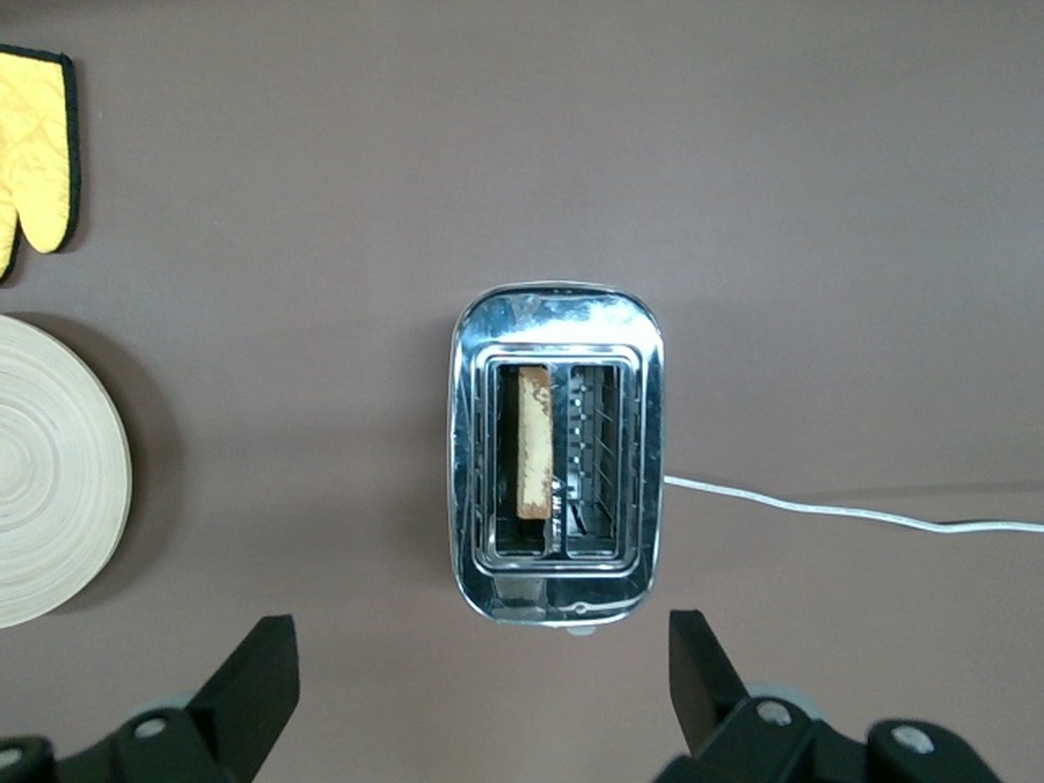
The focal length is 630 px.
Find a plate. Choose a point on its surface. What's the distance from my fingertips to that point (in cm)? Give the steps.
Where the fingertips would meet: at (484, 623), depth ≈ 16.4 cm
Plate: at (62, 439), depth ≈ 60.1 cm
Ahead = object depth - fingertip depth = 60.1 - 16.4 = 43.7 cm
Right of the fingertips ≈ -43.5 cm
Down from the fingertips ≈ -1.6 cm
Straight-line distance = sqrt(ahead^2 + right^2 + down^2) = sqrt(43.7^2 + (-43.5)^2 + (-1.6)^2) = 61.7 cm
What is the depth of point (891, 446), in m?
0.635
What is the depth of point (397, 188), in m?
0.608
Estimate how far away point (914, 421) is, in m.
0.633
